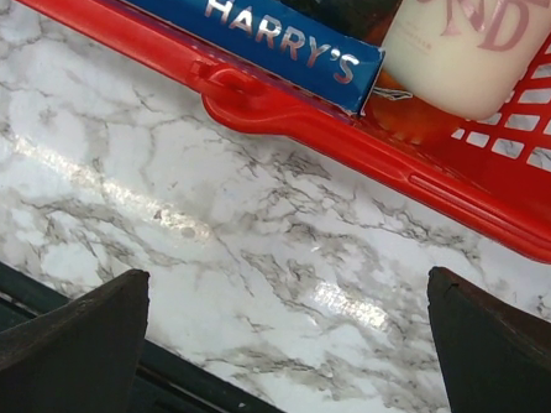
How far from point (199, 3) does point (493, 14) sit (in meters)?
0.138

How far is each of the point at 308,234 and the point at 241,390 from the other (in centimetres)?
16.2

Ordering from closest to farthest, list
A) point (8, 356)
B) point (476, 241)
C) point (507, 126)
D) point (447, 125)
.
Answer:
point (8, 356), point (507, 126), point (447, 125), point (476, 241)

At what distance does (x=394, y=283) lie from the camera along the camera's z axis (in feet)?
1.353

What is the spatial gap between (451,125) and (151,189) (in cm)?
25.5

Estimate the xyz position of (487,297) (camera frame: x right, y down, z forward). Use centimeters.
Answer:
(4.8, 2.1, 10.7)

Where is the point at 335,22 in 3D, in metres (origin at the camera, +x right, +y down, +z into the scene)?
(0.036, -0.111, 0.292)

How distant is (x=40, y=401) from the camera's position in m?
0.089

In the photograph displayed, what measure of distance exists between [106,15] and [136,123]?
0.829 ft

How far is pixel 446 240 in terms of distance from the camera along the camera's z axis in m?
0.402

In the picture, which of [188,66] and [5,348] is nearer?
[5,348]

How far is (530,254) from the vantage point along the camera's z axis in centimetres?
16.5

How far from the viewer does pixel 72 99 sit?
431 millimetres

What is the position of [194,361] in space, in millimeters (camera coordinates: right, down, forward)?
(-73, 141, 445)

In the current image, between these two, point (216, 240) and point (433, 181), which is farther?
point (216, 240)

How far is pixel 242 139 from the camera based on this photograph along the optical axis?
1.363 ft

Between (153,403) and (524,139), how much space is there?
38.7cm

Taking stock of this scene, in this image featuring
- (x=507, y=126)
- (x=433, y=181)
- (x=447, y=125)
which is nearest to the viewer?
(x=433, y=181)

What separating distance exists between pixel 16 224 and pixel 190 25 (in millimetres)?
315

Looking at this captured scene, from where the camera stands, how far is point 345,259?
41.5 centimetres

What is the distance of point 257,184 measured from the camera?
41.8 centimetres

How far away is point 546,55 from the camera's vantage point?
259mm

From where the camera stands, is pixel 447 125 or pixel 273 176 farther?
pixel 273 176
